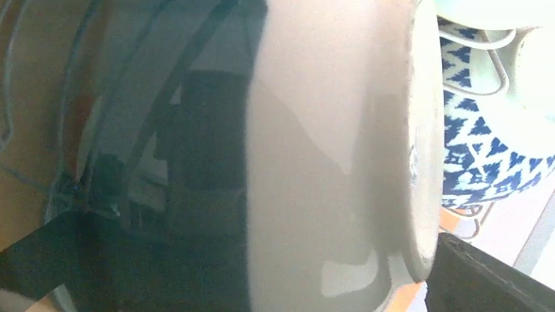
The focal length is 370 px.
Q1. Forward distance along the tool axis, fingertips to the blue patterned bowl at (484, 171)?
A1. 7.1 cm

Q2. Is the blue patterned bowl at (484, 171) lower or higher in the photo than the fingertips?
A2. higher

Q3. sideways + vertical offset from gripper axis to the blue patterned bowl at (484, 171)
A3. right 10.6 cm, down 2.2 cm

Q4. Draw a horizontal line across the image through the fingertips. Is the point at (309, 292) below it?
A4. yes

